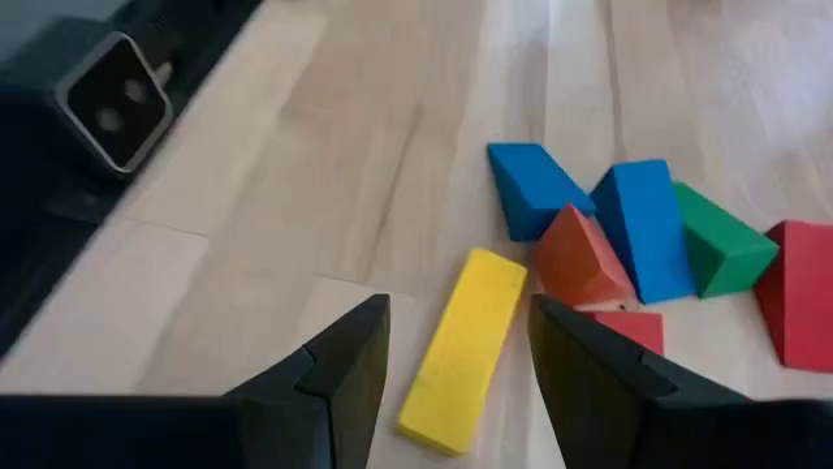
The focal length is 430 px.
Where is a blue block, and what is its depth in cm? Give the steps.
Pixel: (536, 188)
Edges: (500, 195), (568, 177)
Size in the image = sqrt((568 - 500)^2 + (195 - 177)^2) = 70 px
Actual size: about 3.2 cm
Distance = focal length * actual size / size in the image = 430 * 3.2 / 70 = 19.7 cm
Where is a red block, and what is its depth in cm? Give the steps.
Pixel: (794, 288)
Edges: (793, 220), (793, 366)
Size in the image = 366 - 220 = 146 px
Actual size: about 6.4 cm
Distance = focal length * actual size / size in the image = 430 * 6.4 / 146 = 18.8 cm
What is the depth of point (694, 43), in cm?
30.5
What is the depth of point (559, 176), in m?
0.197
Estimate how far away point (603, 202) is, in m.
0.201
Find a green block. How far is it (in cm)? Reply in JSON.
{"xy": [733, 253], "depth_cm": 17.9}
